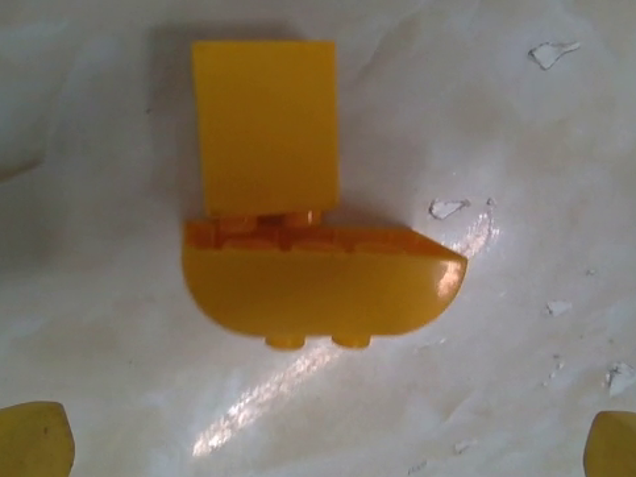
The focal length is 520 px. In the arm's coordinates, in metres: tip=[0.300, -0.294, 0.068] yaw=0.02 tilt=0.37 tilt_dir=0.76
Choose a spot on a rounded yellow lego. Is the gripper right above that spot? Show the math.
Rounded yellow lego: pixel (321, 282)
Where the gripper would land: (275, 328)
Error right in the image ~ 0.004 m
Error up in the image ~ 0.022 m
Image right, in the arm's axes = (cos(yaw), sin(yaw)) = (cos(0.02), sin(0.02)) = (1.000, 0.020)
Image up, in the arm's axes = (-sin(yaw), cos(yaw)) = (-0.020, 1.000)
Move = error right * image right + error up * image up = 0.004 * (1.000, 0.020) + 0.022 * (-0.020, 1.000) = (0.004, 0.022) m
Goal = tip + move = (0.300, -0.294) + (0.004, 0.022) = (0.304, -0.272) m
Length of the move = sqrt(0.004**2 + 0.022**2) = 0.022 m
Lined up (within 0.02 m)? 0.022 >= 0.02, so no
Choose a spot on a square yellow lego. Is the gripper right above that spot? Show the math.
Square yellow lego: pixel (266, 128)
Where the gripper would land: (275, 328)
Error right in the image ~ -0.005 m
Error up in the image ~ 0.054 m
Image right, in the arm's axes = (cos(yaw), sin(yaw)) = (cos(0.02), sin(0.02)) = (1.000, 0.020)
Image up, in the arm's axes = (-sin(yaw), cos(yaw)) = (-0.020, 1.000)
Move = error right * image right + error up * image up = -0.005 * (1.000, 0.020) + 0.054 * (-0.020, 1.000) = (-0.006, 0.054) m
Goal = tip + move = (0.300, -0.294) + (-0.006, 0.054) = (0.294, -0.240) m
Length of the move = sqrt((-0.006)**2 + 0.054**2) = 0.054 m
Lined up (within 0.02 m)? 0.054 >= 0.02, so no
